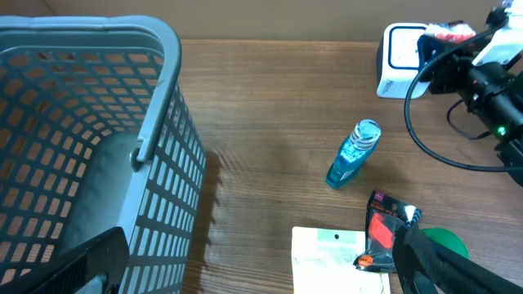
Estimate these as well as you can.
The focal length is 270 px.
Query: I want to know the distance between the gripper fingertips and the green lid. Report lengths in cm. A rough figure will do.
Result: approximately 36 cm
